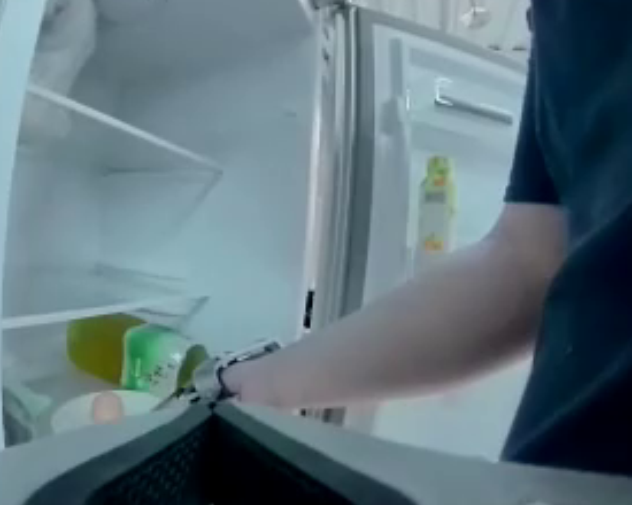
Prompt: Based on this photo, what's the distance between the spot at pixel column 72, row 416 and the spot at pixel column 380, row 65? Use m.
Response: 0.651 m.

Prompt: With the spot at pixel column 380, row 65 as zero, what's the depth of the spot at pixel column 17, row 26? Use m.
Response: -0.401 m.

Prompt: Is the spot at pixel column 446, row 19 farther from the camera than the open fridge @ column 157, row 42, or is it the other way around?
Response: The spot at pixel column 446, row 19.

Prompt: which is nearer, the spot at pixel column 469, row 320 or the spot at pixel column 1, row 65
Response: The spot at pixel column 1, row 65.

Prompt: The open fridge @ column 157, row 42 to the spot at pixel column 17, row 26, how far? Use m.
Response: 0.475 m.

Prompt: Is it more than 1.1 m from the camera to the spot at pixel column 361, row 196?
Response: No.

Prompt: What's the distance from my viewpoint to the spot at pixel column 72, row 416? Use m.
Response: 0.350 m.

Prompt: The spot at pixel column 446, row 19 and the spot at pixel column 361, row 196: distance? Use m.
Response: 2.886 m.

